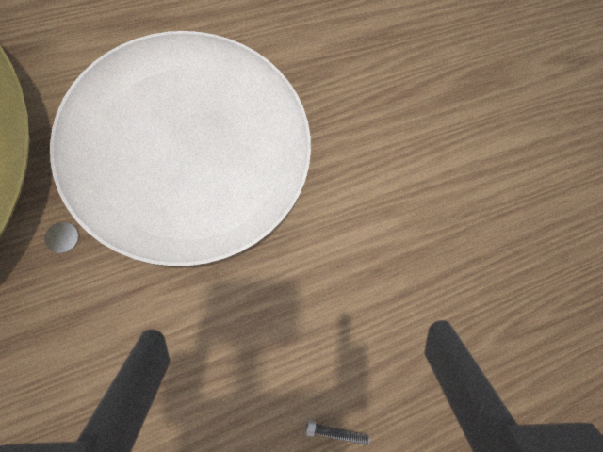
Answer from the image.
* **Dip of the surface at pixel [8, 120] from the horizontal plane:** 36 deg
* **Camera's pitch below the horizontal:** 77 deg
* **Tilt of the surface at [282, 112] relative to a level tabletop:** 27 deg
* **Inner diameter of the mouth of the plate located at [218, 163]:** 16.4 centimeters
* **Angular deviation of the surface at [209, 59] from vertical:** 63 deg
